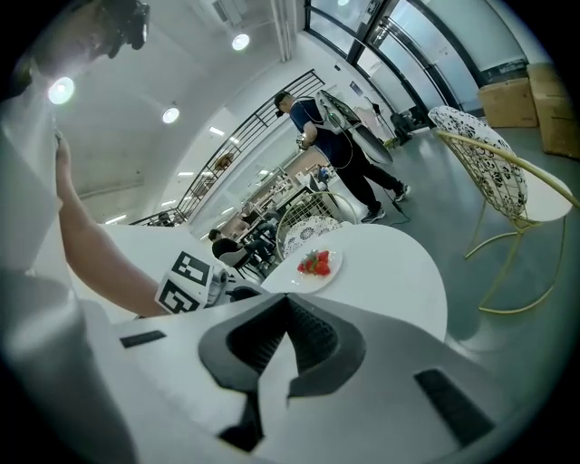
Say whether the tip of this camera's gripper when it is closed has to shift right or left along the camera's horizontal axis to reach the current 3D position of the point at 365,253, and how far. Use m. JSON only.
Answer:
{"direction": "right", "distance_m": 0.163}

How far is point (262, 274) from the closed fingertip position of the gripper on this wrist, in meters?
2.595

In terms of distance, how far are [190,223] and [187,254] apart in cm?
651.8

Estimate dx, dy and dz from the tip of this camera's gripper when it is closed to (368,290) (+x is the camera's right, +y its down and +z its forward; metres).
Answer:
(0.132, 0.046, 0.084)

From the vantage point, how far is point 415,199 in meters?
1.300

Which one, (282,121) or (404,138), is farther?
(282,121)

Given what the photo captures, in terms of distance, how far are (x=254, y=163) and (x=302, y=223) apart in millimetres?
4306

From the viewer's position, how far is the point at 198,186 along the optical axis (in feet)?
16.098

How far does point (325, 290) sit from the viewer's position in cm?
25.7

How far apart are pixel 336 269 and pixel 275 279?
238mm

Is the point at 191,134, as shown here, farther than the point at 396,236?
Yes

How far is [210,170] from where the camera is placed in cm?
463.9

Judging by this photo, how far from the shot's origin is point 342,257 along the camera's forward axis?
29.3 cm

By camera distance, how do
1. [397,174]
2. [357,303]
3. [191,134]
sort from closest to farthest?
[357,303]
[397,174]
[191,134]

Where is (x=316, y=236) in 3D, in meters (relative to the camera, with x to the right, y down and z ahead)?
(0.174, 0.048, 0.876)

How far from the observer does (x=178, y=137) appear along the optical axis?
3557mm

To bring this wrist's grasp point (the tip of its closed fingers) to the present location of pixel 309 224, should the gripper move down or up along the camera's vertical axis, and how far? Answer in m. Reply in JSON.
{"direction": "up", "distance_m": 0.083}

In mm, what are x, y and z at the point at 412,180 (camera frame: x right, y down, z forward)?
(1769, -689, 1525)

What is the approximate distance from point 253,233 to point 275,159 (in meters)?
2.846

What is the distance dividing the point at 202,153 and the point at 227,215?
263.0 cm

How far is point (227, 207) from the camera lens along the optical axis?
16.587ft

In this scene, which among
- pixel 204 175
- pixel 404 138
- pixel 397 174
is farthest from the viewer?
pixel 204 175

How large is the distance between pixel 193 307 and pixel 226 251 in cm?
218.0

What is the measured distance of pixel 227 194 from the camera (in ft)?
15.836

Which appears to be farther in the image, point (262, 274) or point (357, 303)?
point (262, 274)

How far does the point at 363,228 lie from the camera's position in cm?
32.3

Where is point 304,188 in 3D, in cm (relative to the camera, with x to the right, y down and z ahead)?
(21.4, -57.6, 189.2)
